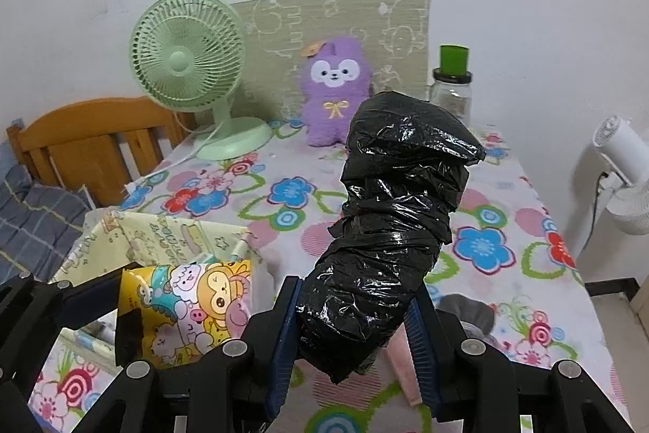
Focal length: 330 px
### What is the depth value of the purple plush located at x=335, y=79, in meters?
around 0.574 meters

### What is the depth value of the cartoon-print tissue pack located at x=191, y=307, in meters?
around 0.117 meters

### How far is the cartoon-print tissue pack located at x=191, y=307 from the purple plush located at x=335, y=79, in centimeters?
around 53.2 centimeters

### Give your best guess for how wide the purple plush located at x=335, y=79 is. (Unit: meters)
around 0.125 meters

